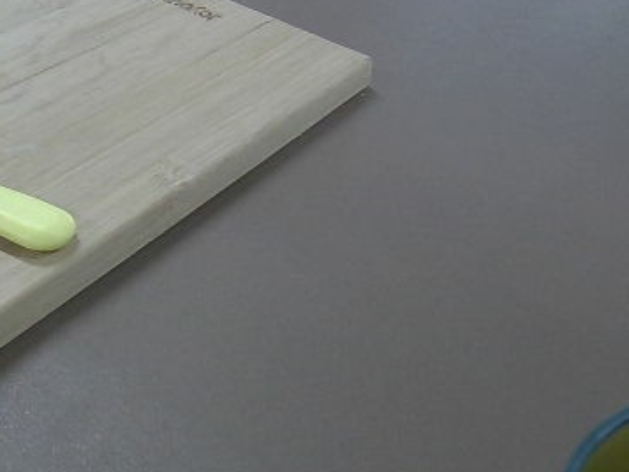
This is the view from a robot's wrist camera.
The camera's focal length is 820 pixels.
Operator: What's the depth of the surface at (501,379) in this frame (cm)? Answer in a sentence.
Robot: Relative to the camera, the surface at (501,379) sits at a depth of 28.5 centimeters.
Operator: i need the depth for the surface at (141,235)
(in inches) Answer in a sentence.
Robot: Relative to the camera, the surface at (141,235) sits at a depth of 12.5 inches.
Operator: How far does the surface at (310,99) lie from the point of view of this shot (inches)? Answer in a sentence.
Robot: The surface at (310,99) appears at a camera distance of 15.4 inches.
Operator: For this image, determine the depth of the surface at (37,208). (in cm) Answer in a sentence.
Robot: From the viewpoint of this photo, the surface at (37,208) is 29.8 centimeters away.
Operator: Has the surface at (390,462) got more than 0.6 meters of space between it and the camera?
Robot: No
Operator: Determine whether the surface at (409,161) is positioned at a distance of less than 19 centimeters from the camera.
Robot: No
